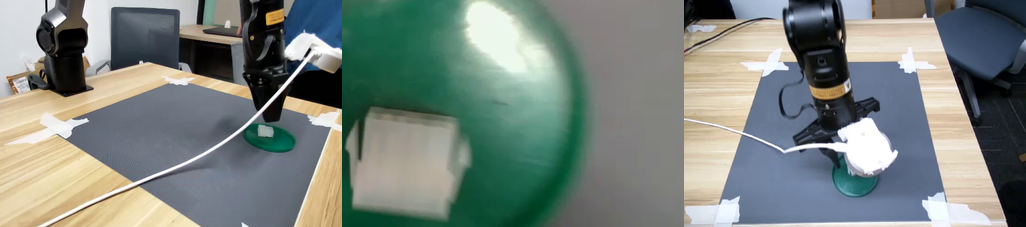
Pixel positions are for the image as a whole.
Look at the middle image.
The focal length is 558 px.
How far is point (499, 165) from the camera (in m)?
0.17
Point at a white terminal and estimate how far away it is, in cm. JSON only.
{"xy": [406, 164], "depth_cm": 15.5}
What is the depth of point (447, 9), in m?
0.16
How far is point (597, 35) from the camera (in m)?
0.17
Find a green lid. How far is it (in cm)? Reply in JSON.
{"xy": [513, 90], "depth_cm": 16.6}
